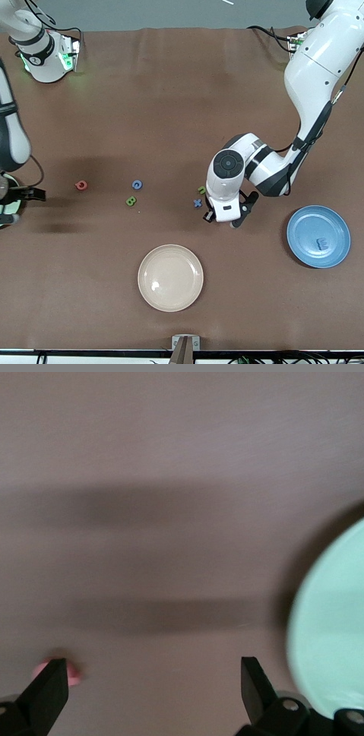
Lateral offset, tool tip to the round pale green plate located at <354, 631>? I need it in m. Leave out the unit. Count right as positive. 0.149
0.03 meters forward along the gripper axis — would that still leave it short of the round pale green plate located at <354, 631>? Yes
